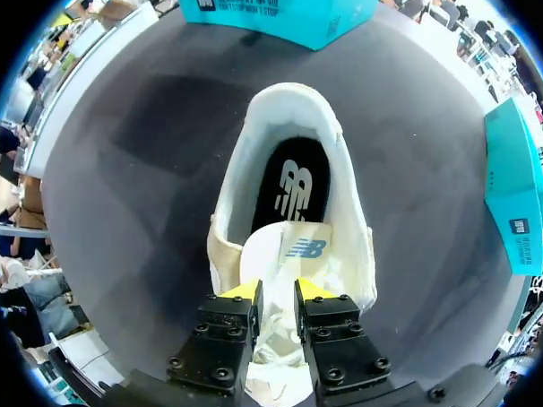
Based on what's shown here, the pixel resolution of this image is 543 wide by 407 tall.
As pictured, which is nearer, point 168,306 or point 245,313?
point 245,313

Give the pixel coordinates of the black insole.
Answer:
(288, 191)

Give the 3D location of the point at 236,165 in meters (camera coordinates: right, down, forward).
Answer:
(-0.026, -0.028, 0.136)

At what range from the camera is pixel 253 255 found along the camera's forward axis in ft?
0.371

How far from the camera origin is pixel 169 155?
21.0 cm

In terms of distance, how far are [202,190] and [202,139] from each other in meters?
0.065

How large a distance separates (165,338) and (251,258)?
208 mm

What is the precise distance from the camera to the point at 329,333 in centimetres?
6.0

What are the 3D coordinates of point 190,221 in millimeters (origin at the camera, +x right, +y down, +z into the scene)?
(-91, 20, 197)

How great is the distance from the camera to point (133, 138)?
0.219 meters

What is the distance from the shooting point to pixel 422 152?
197 mm

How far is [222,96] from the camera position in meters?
0.219

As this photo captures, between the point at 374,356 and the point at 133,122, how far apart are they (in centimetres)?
36.7

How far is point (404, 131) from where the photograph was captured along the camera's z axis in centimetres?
20.2

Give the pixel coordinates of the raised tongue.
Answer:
(289, 249)

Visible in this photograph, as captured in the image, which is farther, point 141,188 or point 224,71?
point 224,71

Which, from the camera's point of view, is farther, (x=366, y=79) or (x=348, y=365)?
(x=366, y=79)

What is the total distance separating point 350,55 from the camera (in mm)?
226

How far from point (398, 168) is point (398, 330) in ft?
0.709
